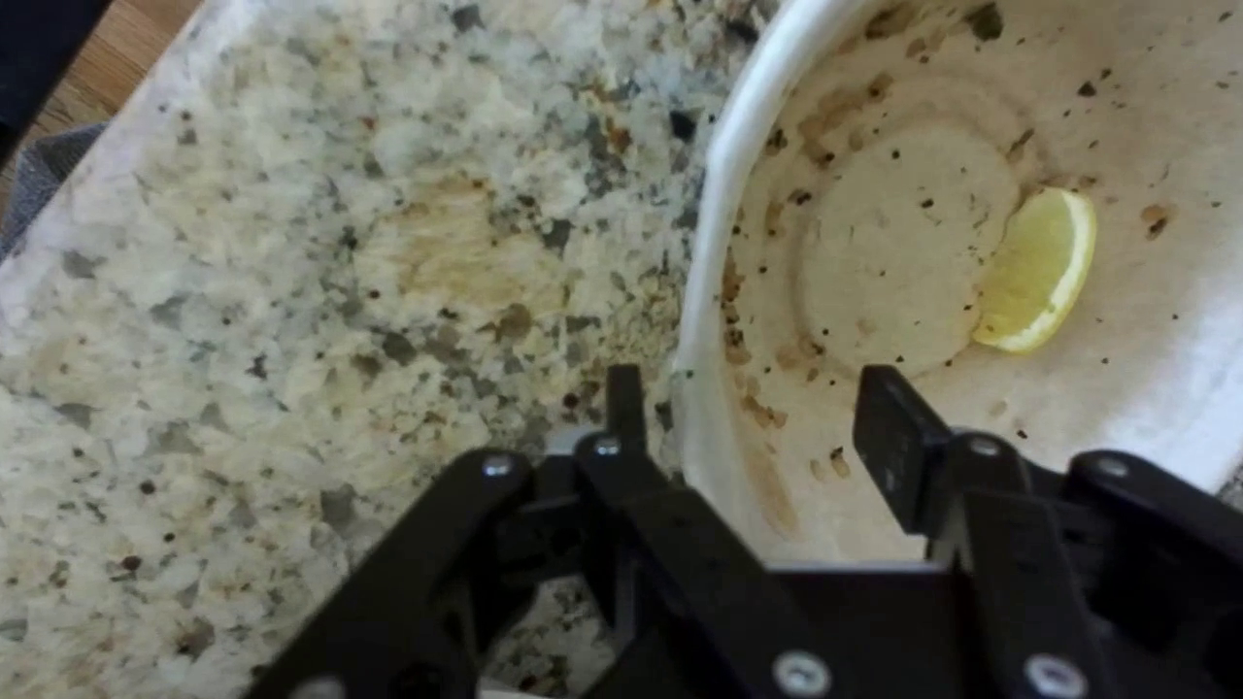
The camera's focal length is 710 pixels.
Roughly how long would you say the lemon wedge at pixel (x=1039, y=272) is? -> 0.053 m
